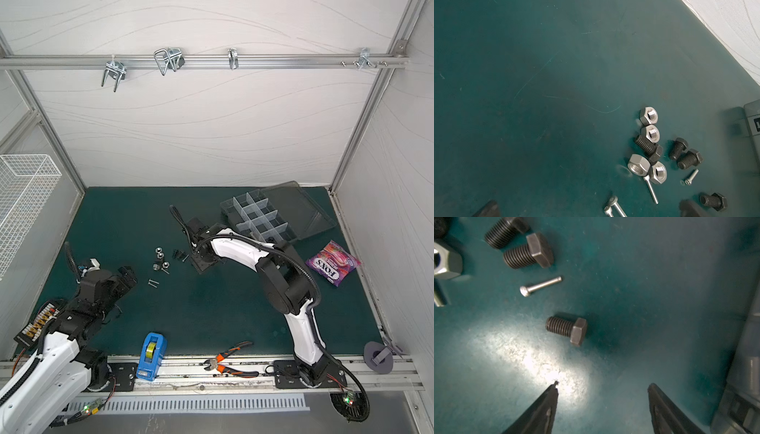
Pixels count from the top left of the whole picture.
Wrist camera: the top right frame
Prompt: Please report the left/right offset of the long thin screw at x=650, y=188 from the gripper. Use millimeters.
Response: right: 81 mm

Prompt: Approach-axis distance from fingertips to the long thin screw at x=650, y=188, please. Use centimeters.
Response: 10.4 cm

